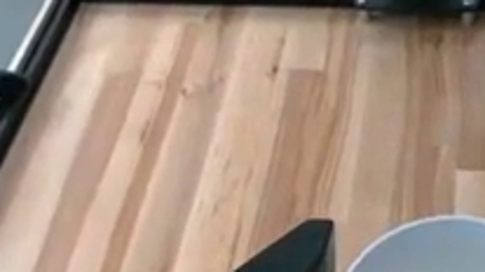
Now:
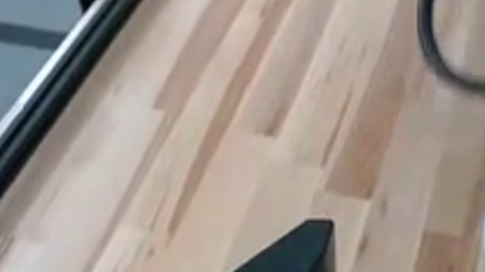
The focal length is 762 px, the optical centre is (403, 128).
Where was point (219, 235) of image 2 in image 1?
out of view
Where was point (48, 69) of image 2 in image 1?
out of view
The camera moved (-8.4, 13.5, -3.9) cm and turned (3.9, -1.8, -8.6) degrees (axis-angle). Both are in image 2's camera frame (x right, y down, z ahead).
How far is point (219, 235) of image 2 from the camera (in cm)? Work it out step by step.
Same point in image 1: out of view, so can't triangulate
Depth ≈ 56.2 cm
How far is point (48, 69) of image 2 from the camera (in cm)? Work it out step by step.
Same point in image 1: out of view, so can't triangulate
Depth ≈ 65.3 cm
